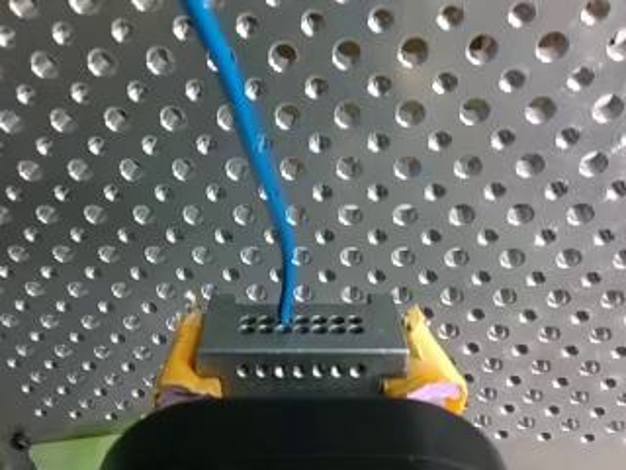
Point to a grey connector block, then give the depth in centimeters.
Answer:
(304, 337), 11.5 centimeters

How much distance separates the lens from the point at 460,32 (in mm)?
179

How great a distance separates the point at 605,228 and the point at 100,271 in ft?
0.65

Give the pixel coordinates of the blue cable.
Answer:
[261,157]

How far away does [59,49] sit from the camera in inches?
7.54

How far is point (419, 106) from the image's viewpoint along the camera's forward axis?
0.640 ft

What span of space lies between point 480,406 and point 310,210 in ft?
0.44

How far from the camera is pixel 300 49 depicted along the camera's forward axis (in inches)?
7.29

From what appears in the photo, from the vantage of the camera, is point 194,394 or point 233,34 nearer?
point 194,394

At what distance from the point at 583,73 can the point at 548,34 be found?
0.02 m

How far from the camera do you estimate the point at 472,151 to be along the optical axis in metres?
0.20

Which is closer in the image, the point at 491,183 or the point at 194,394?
the point at 194,394

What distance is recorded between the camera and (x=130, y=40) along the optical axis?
0.617 ft

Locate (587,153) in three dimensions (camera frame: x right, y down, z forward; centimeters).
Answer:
(9.0, -2.7, 19.8)

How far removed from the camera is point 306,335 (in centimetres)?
11.6

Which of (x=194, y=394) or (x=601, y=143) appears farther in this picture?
(x=601, y=143)

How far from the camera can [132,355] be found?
279 millimetres

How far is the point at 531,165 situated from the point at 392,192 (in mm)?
47

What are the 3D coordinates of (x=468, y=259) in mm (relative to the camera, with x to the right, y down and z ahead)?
(60, 9, 229)
